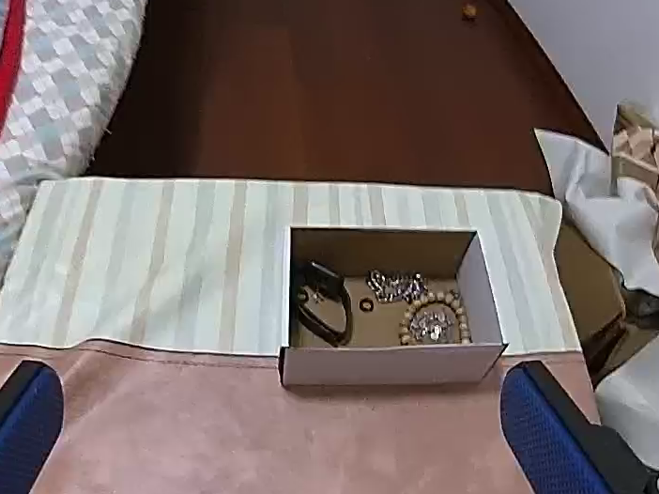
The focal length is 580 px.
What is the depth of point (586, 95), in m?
1.34
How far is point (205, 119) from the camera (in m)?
1.40
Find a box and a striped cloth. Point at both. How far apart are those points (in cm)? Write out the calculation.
Box: pixel (449, 257), depth ≈ 53.0 cm
Striped cloth: pixel (177, 266), depth ≈ 54.4 cm
Offset across the image ≈ 25.9 cm
Depth offset = 54.4 − 53.0 = 1.4 cm
Straight-line distance = √(offset across the image² + depth offset²) = √(25.9² + 1.4²) = 25.9 cm
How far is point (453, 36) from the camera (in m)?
1.72
